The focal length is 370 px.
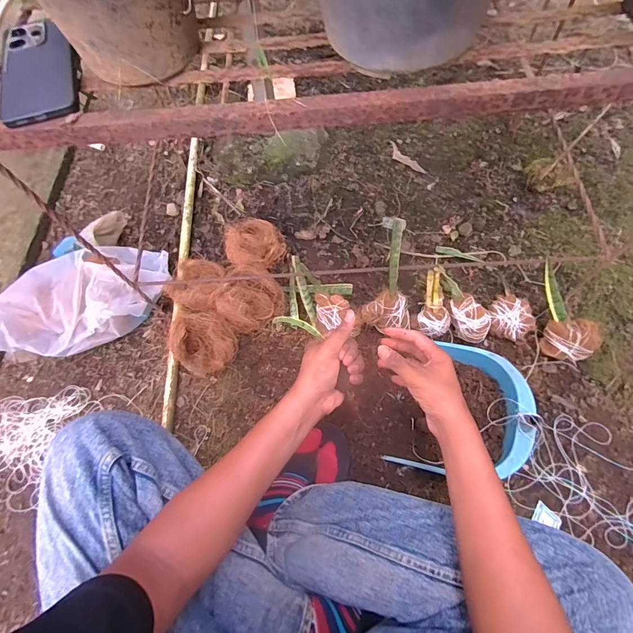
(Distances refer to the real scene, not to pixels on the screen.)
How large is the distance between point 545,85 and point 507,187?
2.050 feet

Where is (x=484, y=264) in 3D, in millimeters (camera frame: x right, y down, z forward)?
(386, -120, 850)

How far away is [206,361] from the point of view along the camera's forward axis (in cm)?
71.8

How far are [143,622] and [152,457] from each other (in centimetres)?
19.1

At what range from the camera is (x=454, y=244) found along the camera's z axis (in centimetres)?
87.8

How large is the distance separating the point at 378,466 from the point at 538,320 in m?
0.464

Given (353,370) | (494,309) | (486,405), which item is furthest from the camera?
(494,309)

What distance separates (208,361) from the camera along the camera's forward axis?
0.716 m

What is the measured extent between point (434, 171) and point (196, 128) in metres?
0.745

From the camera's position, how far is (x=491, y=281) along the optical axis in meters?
0.833

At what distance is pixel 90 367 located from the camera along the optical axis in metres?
0.797

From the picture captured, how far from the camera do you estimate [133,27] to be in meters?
0.349

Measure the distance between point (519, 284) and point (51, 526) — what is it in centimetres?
91.4

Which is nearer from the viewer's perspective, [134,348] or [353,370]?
[353,370]

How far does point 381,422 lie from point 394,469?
0.280 ft

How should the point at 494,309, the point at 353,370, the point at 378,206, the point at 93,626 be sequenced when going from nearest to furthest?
the point at 93,626, the point at 353,370, the point at 494,309, the point at 378,206

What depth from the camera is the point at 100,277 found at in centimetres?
76.4

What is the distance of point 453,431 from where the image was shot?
43.1cm

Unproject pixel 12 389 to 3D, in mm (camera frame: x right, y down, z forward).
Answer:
(-640, 155, 777)

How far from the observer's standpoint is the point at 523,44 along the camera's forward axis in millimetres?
402

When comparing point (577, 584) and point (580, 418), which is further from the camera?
point (580, 418)

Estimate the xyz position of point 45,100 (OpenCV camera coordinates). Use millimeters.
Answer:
(-323, -258, 440)
